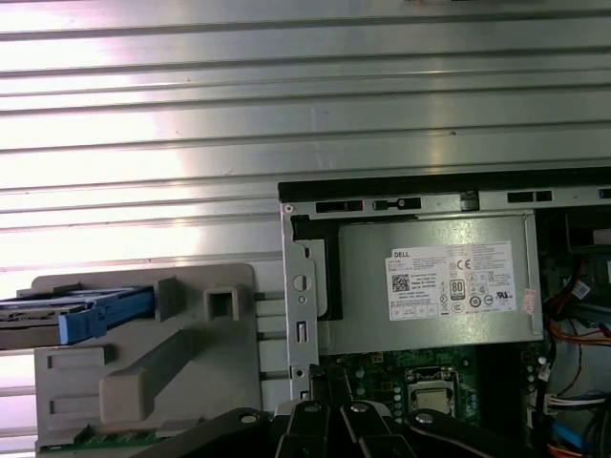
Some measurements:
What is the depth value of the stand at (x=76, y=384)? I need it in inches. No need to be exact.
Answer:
14 in
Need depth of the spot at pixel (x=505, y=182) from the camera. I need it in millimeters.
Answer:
217 mm
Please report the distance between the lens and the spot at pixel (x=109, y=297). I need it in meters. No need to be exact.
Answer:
0.27 m
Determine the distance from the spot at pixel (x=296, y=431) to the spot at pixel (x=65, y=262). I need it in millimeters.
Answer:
371 mm
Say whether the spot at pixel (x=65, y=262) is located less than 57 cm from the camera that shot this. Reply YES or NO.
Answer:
YES
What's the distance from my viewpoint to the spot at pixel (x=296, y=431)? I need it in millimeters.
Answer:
94 mm
